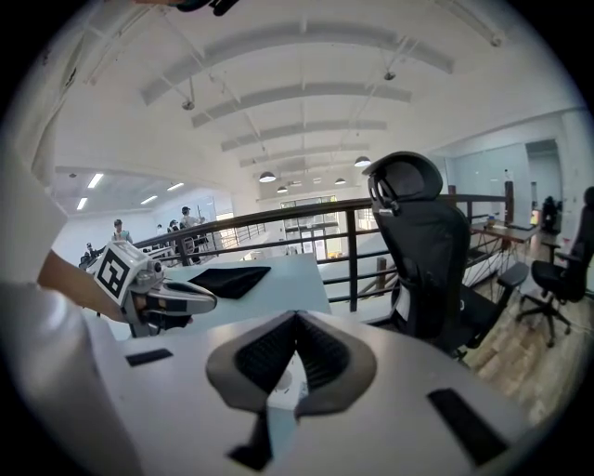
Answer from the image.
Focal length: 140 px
Please compute the straight-line distance between the point at (315,185) and the point at (217,138). I need it in cm. Answer in JSON.
Answer: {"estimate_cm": 414}
So how far away from us is the point at (304,130) in this picture? I need it in cm. Answer in JSON.
Answer: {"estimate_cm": 363}
Depth reading at the point at (315,185)? I need it in cm. Answer in JSON.
Answer: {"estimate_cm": 592}
